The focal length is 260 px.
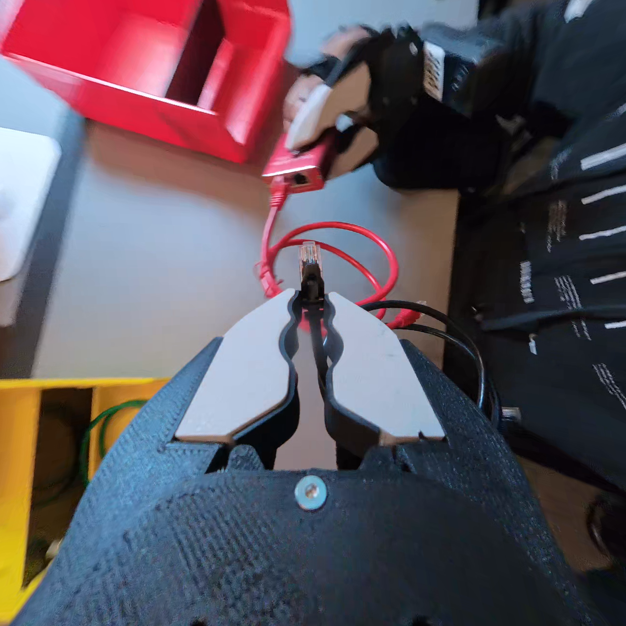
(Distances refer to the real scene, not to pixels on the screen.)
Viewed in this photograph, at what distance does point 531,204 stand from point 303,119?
0.904 feet

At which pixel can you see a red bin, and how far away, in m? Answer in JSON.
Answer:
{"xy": [145, 67], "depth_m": 0.405}

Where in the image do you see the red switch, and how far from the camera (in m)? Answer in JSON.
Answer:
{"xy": [297, 167], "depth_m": 0.223}

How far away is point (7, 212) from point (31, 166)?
7.5 cm

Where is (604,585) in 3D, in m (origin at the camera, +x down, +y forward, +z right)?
(0.212, 0.205, 0.228)

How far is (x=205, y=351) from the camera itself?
8.9cm

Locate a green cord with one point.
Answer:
(102,416)

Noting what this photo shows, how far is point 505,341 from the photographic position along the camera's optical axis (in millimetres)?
303

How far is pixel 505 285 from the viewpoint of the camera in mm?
312

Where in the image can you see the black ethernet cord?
(316, 342)

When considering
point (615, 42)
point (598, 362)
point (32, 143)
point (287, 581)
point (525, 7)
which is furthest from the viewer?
point (32, 143)

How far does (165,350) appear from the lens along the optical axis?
364 millimetres

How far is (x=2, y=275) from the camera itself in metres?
0.37

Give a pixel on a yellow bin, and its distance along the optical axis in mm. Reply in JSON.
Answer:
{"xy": [20, 440], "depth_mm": 350}

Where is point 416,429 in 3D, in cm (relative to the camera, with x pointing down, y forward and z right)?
(2.9, 6.5, 2.6)

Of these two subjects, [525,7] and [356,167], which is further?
[525,7]

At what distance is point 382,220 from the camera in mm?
381

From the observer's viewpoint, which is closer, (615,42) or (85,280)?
(615,42)

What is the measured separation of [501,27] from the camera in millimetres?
311

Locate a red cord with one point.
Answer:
(339, 250)

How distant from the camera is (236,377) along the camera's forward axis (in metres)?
0.08

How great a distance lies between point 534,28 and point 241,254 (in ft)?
1.47

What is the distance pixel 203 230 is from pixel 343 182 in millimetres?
216
